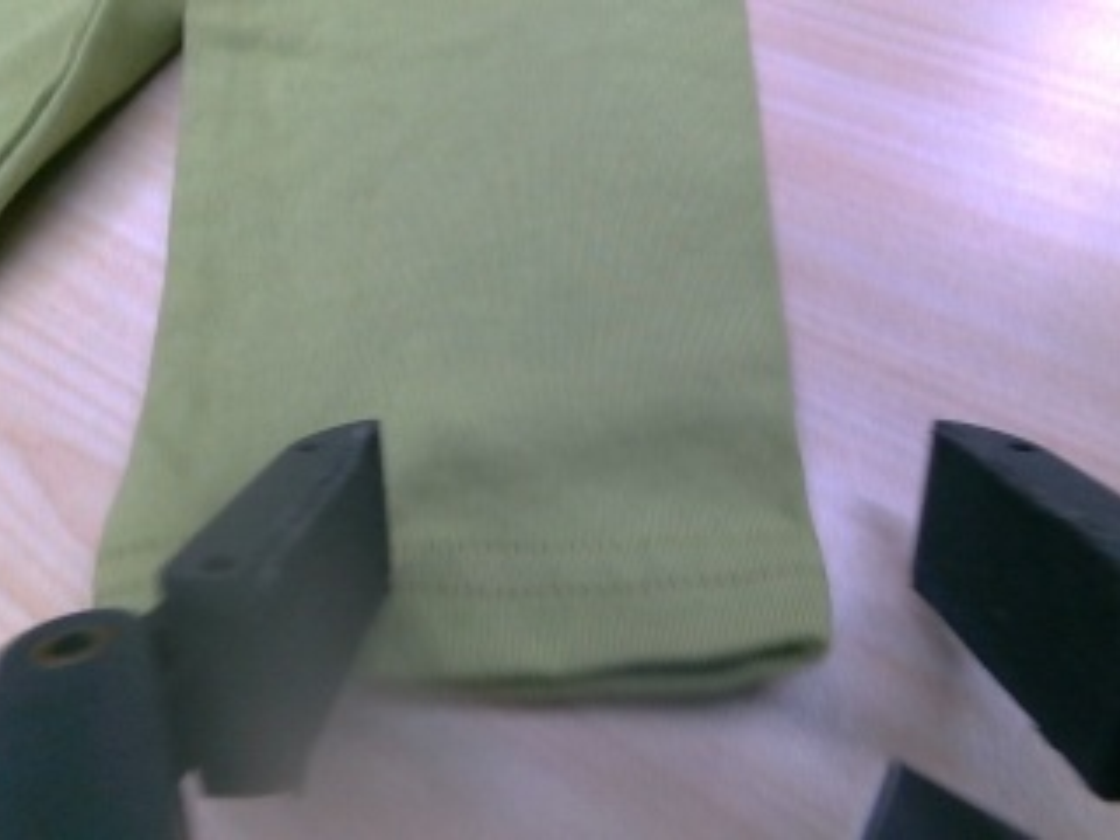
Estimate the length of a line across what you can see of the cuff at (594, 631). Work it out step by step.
Real size ≈ 2.0 cm
Edges: (591, 548), (598, 695)
Size in pixels = √((598 - 591)² + (695 - 548)²) = 147 px
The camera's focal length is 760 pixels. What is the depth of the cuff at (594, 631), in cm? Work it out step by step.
Distance from the camera = focal length × real size / size in pixels = 760 × 2.0 / 147 = 10.3 cm
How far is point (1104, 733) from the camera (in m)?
0.06
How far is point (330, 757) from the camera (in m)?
0.10
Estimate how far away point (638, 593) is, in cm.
10.7
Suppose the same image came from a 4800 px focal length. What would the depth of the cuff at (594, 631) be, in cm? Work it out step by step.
Distance from the camera = focal length × real size / size in pixels = 4800 × 2.0 / 147 = 65.3 cm
